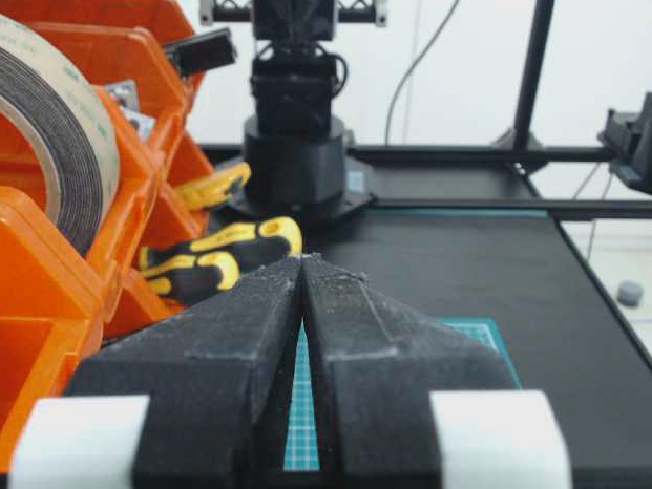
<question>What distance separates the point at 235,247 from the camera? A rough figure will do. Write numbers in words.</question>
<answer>Thirty-eight centimetres</answer>
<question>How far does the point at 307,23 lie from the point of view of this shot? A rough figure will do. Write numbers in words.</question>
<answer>Sixty-one centimetres</answer>
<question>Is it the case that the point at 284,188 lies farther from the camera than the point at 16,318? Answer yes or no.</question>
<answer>Yes</answer>
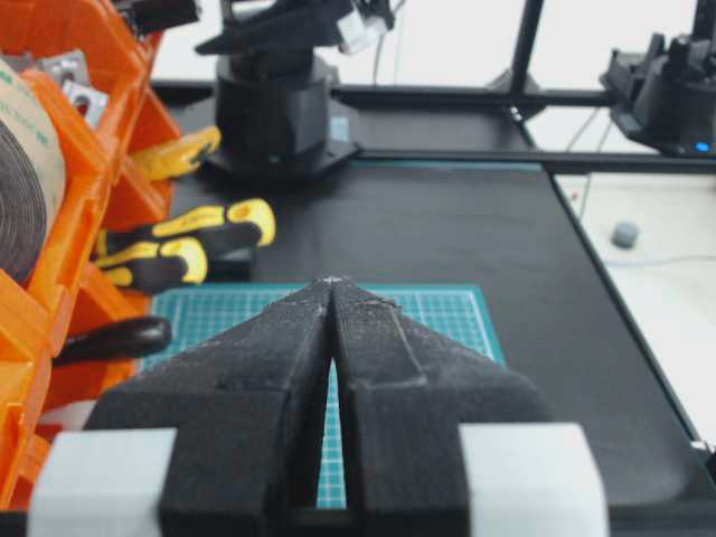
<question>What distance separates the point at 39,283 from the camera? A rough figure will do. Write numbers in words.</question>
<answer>Twenty-three centimetres</answer>
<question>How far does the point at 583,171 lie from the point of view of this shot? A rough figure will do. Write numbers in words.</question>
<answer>Eighty-one centimetres</answer>
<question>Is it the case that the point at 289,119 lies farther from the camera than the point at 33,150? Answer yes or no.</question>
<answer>Yes</answer>
